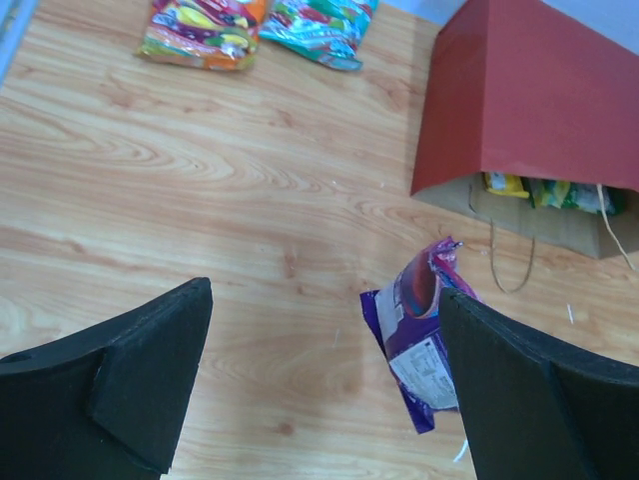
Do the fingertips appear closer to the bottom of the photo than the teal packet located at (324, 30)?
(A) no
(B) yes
B
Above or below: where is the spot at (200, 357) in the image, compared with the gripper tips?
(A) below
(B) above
A
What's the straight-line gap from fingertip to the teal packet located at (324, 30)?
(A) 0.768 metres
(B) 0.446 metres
B
